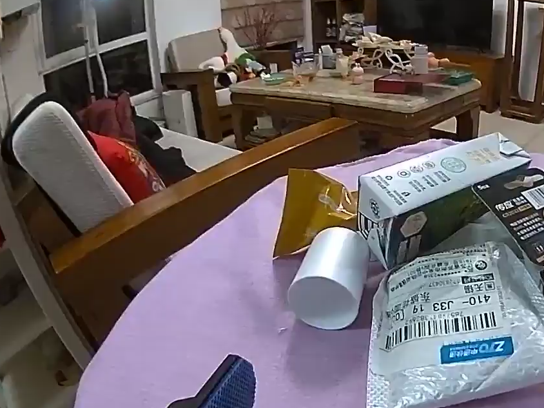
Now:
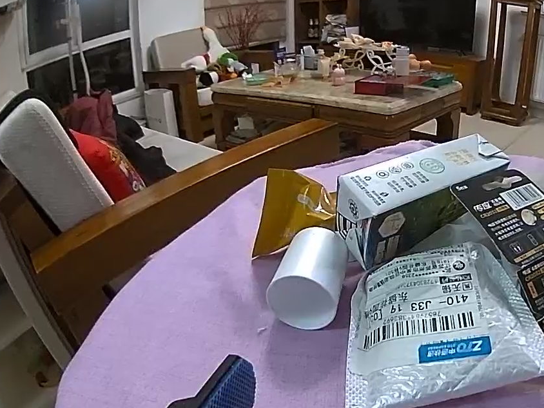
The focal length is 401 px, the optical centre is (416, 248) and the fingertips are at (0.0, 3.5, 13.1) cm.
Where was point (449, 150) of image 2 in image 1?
[471, 149]
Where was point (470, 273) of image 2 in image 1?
[493, 273]
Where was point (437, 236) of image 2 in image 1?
[459, 236]
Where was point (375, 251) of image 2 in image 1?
[397, 251]
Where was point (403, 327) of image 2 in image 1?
[425, 328]
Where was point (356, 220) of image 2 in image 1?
[378, 219]
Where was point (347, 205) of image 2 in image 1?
[368, 205]
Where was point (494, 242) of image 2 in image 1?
[516, 241]
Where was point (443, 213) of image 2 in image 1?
[465, 212]
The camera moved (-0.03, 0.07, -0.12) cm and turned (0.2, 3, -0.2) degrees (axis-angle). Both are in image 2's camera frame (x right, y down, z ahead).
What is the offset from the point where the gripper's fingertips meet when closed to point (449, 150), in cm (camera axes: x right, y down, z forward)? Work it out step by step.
Same point in image 1: (471, 149)
Lens distortion: small
Without the rotation = (471, 149) rotated by (-0.2, -3, 0.2) degrees = (450, 151)
Disparity in x = 450 - 449 = 1 px, too small to triangulate
Depth by eye: about 25.5 cm
Right of the camera: about 2.1 cm
Down from the camera: about -6.4 cm
From the fingertips = (right, down, depth) - fingertips = (2.1, -6.4, 25.5) - (0.0, 3.5, 13.1) = (2.1, -9.9, 12.4) cm
Would the fingertips close on that exact spot? no
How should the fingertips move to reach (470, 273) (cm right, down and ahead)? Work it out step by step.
Same point in image 1: (493, 273)
Lens distortion: small
Without the rotation = (493, 273) rotated by (-0.2, -3, 0.2) degrees = (471, 274)
Disparity in x = 471 - 470 = 1 px, too small to triangulate
Depth by eye: about 20.9 cm
Right of the camera = (x - centre x) * depth / focal length = (470 - 416) * 20.9 / 401 = 2.8 cm
Down from the camera = (y - centre y) * depth / focal length = (273 - 248) * 20.9 / 401 = 1.3 cm
From the fingertips = (right, down, depth) - fingertips = (2.8, 1.3, 20.9) - (0.0, 3.5, 13.1) = (2.8, -2.2, 7.8) cm
Would the fingertips close on that exact spot? no
